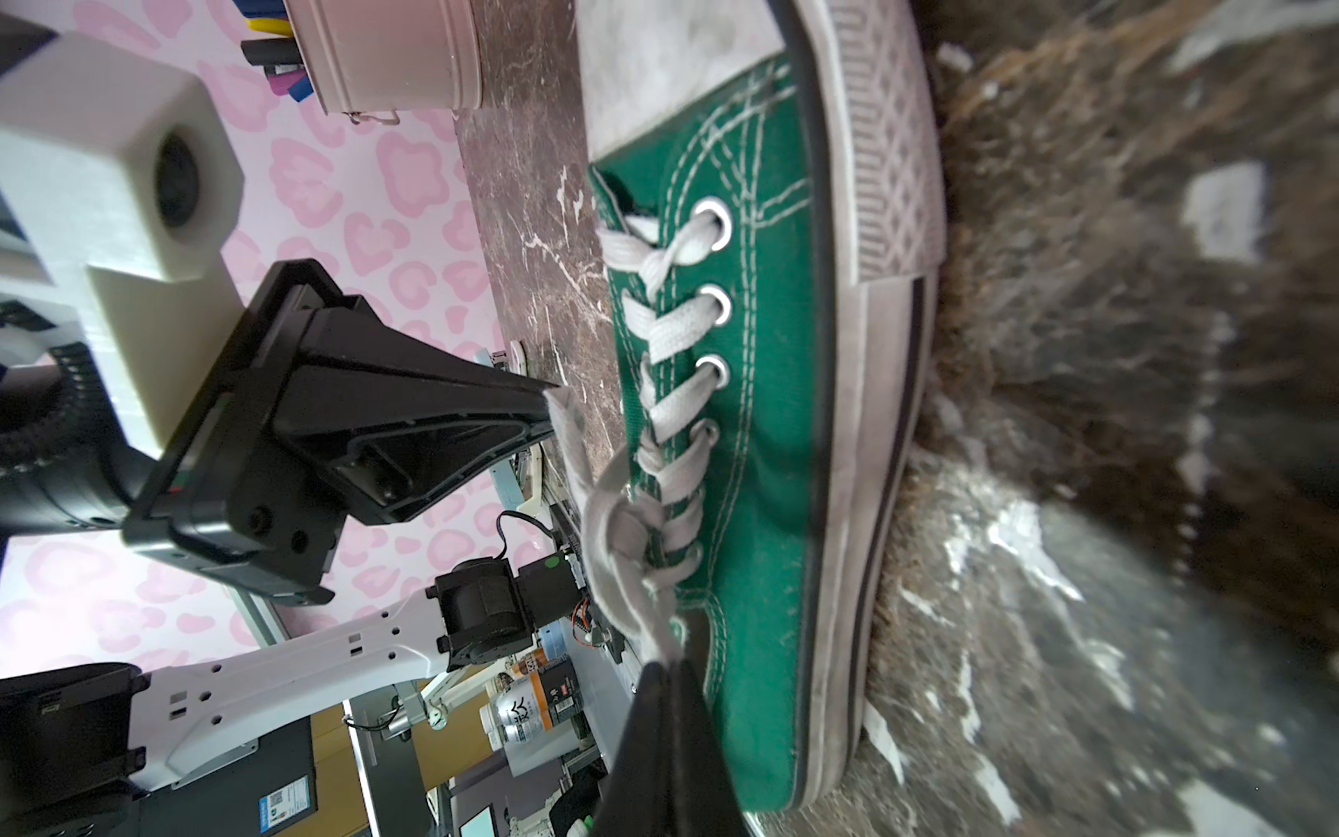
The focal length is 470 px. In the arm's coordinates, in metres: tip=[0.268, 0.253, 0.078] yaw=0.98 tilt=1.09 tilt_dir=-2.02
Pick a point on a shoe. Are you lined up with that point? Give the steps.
Shoe: at (769, 181)
Spot straight below the gripper: (834, 588)
Gap right in the image ≈ -0.028 m
Gap up in the image ≈ 0.081 m
Image right, in the arm's axes = (cos(yaw), sin(yaw)) = (cos(0.98), sin(0.98)) = (0.557, 0.830)
Image up, in the arm's axes = (-sin(yaw), cos(yaw)) = (-0.830, 0.557)
Move = gap right · image right + gap up · image up = -0.028 · (0.557, 0.830) + 0.081 · (-0.830, 0.557) = (-0.083, 0.022) m
Goal = tip + move = (0.268, 0.253) + (-0.083, 0.022) = (0.185, 0.275) m
Distance to move = √((-0.083)² + 0.022²) = 0.086 m
Lined up (within 0.02 m)? 0.086 ≥ 0.02, so no
